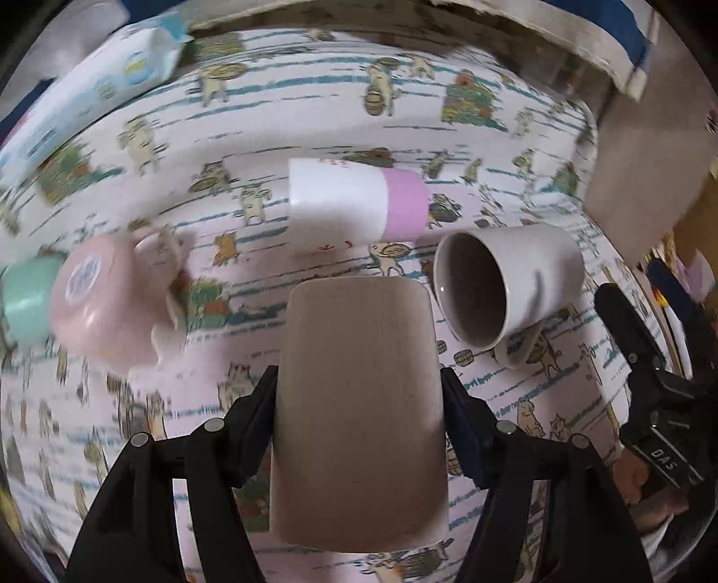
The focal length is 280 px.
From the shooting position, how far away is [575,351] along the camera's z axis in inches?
7.92

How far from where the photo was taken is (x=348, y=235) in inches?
7.87

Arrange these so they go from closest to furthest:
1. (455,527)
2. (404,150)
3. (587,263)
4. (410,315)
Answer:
(410,315), (455,527), (404,150), (587,263)

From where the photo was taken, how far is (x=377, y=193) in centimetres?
18.8

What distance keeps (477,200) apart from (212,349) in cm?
32.0

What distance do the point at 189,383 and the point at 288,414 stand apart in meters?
0.131

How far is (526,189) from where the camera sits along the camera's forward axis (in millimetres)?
344

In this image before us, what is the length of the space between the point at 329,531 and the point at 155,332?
0.506 ft

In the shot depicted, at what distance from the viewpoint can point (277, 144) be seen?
193 millimetres

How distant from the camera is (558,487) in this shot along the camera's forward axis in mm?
51

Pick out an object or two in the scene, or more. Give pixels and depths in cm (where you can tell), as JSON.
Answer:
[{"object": "beige cup", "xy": [359, 412], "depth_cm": 8.3}, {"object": "cat-print cloth", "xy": [516, 148], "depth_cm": 28.5}, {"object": "white mug", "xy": [507, 287], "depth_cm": 13.7}, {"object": "pink mug", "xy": [112, 296]}, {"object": "white-and-pink cup", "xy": [359, 206], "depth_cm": 18.7}, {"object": "mint cup", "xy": [27, 296]}]

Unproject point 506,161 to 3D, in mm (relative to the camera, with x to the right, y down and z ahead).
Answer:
(206, -191, 306)

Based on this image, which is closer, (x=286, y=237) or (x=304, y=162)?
(x=304, y=162)

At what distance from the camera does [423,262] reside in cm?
23.9

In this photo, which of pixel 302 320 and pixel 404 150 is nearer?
pixel 302 320

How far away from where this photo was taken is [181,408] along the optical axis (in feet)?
0.514

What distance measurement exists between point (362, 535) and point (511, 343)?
194mm

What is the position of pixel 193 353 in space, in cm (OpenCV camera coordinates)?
(-12.4, 4.0, 17.8)
